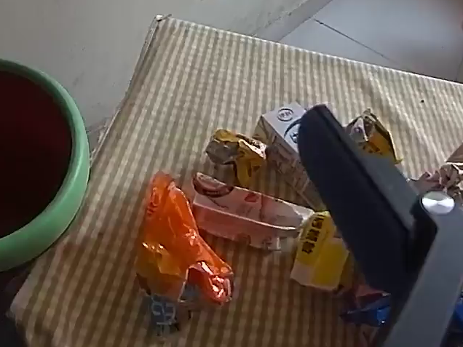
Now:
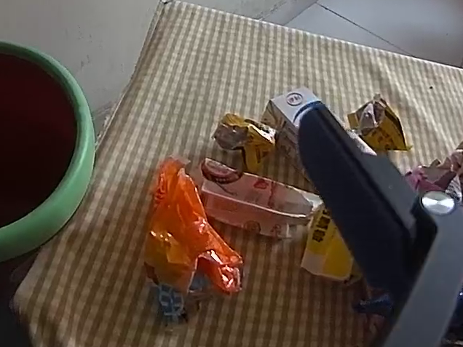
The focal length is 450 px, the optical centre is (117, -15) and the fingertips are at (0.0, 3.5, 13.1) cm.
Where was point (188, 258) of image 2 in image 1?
[179, 268]
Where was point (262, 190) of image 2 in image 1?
[253, 204]
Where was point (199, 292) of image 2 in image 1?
[190, 301]
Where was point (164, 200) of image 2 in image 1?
[155, 213]
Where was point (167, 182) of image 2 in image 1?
[158, 196]
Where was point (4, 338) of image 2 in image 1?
out of view
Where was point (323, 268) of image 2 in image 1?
[312, 278]
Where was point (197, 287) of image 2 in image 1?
[188, 297]
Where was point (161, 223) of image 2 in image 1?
[153, 235]
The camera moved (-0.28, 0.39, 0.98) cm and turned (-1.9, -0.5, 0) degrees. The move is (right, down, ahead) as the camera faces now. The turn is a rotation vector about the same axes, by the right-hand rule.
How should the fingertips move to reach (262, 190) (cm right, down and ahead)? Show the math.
Same point in image 1: (253, 204)
Lens distortion: too large to triangulate
Depth by eye ≈ 31.6 cm
Right of the camera ≈ 11.5 cm
Down from the camera ≈ 16.3 cm
From the fingertips = (right, down, depth) − fingertips = (11.5, 16.3, 31.6) − (0.0, 3.5, 13.1) = (11.5, 12.8, 18.5) cm
If I closed now, would that point be between the fingertips? no
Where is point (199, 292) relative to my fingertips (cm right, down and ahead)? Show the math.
Same point in image 1: (190, 301)
Lens distortion: too large to triangulate
Depth by eye ≈ 24.2 cm
Right of the camera ≈ 5.4 cm
Down from the camera ≈ 20.3 cm
From the fingertips = (right, down, depth) − fingertips = (5.4, 20.3, 24.2) − (0.0, 3.5, 13.1) = (5.4, 16.8, 11.1) cm
If I closed now, would that point be between the fingertips? no
